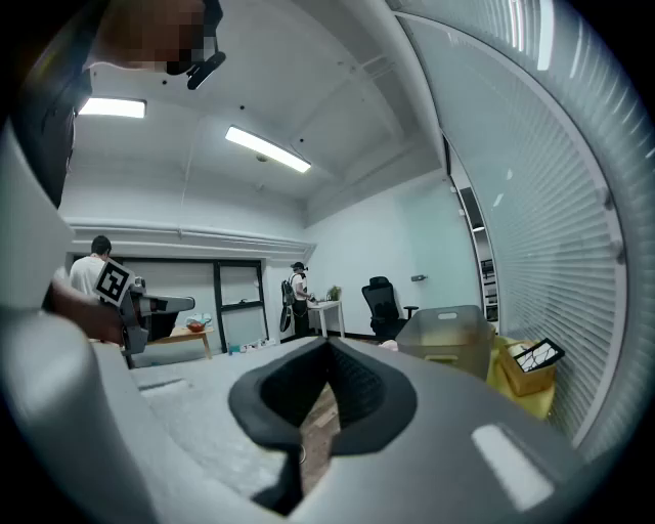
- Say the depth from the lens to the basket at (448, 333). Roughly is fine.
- Estimated at 0.5 m.
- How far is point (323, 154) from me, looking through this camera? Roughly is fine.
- The depth is 2.8 m.
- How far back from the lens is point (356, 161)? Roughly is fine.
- Maybe 3.1 m.
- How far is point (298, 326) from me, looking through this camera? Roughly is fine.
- Roughly 2.7 m from the viewpoint.
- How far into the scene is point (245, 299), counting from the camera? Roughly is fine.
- It's roughly 3.0 m from the lens.
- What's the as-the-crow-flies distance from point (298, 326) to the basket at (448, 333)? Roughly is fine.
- About 2.6 m apart.
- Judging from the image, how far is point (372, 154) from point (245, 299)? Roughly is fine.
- roughly 4.1 m
